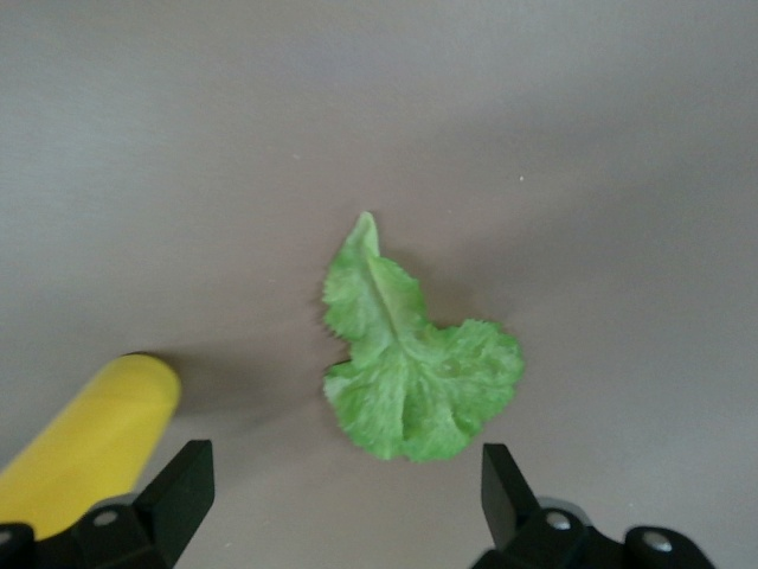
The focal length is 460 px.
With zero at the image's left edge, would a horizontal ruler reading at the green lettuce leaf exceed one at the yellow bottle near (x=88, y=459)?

yes

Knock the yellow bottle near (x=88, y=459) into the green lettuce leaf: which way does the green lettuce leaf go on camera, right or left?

right

